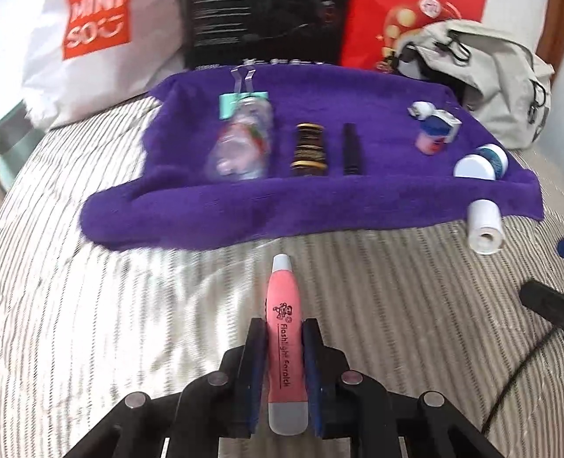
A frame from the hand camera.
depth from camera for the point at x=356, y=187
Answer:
approx. 14.0 centimetres
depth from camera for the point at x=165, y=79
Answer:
approx. 23.4 centimetres
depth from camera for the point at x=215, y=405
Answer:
approx. 6.4 centimetres
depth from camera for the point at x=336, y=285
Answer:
approx. 14.2 centimetres
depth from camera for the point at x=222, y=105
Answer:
approx. 22.9 centimetres
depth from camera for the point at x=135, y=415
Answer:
approx. 5.3 centimetres
